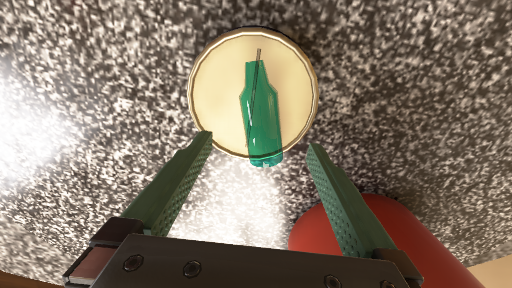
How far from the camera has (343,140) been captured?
241 millimetres

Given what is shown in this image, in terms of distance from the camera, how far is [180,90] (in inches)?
8.71

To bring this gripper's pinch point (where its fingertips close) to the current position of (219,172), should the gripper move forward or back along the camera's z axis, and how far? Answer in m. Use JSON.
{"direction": "forward", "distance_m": 0.097}

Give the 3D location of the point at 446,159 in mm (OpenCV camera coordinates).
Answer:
(238, 19, 248)

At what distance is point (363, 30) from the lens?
0.19 m

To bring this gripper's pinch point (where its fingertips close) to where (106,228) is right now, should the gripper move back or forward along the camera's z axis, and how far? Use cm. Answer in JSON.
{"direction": "back", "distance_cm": 10.1}

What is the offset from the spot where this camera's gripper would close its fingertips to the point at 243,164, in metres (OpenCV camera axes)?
(-0.020, 0.025, 0.091)

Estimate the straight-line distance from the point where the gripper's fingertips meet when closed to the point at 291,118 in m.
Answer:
0.04

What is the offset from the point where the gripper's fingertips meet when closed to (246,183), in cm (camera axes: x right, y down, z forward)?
(-1.7, 5.3, 10.4)

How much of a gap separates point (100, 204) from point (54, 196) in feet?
0.22

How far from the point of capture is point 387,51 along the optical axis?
0.653 ft

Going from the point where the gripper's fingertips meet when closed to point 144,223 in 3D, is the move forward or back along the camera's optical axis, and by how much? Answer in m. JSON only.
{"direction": "back", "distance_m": 0.093}

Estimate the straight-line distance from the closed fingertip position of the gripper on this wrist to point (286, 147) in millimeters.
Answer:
39

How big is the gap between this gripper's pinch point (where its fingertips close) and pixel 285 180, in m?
0.12

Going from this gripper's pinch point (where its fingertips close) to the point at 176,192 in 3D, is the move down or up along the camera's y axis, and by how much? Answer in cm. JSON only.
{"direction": "down", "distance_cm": 2.2}

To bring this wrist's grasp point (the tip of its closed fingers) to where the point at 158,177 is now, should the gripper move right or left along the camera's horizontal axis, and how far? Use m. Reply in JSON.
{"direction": "left", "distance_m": 0.053}

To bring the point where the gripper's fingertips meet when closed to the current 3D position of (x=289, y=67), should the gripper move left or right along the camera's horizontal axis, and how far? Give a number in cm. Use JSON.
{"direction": "right", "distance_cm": 2.5}

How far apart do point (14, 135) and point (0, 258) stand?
28.6 cm

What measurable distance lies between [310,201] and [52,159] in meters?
0.35

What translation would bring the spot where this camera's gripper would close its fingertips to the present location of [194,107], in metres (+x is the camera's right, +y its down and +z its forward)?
(-0.061, -0.035, 0.015)
